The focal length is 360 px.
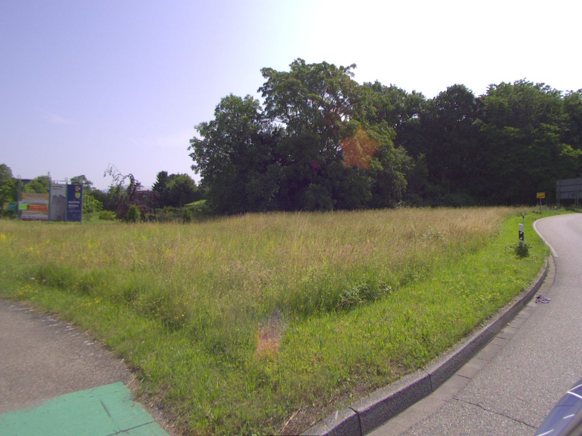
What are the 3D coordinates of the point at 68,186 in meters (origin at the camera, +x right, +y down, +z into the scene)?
(-22.55, -3.11, 36.32)

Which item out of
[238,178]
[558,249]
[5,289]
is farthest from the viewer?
[238,178]

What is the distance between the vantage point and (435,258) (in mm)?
9206

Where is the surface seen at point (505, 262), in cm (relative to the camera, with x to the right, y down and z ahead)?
(553, 111, 936)

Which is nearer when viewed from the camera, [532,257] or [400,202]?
[532,257]

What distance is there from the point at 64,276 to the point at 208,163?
133 feet

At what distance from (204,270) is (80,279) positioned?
2030 millimetres

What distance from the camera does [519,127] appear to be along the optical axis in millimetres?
58074

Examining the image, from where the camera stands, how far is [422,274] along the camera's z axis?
759cm

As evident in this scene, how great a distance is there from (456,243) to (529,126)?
62.5 m

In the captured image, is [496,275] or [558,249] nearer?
[496,275]

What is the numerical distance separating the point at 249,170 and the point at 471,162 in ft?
135

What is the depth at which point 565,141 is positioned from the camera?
6701 centimetres

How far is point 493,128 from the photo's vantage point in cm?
6113

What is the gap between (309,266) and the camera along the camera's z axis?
266 inches

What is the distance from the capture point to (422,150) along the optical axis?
63.3 metres

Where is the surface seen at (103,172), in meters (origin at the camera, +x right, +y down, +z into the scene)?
(-19.49, -4.58, 37.33)

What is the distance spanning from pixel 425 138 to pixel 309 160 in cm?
3242

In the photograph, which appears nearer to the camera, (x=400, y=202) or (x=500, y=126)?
(x=400, y=202)

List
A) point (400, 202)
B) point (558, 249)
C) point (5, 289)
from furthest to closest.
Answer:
point (400, 202), point (558, 249), point (5, 289)

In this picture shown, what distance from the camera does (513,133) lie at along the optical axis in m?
58.8

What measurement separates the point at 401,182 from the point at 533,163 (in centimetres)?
2541

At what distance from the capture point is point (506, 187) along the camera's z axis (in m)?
60.6
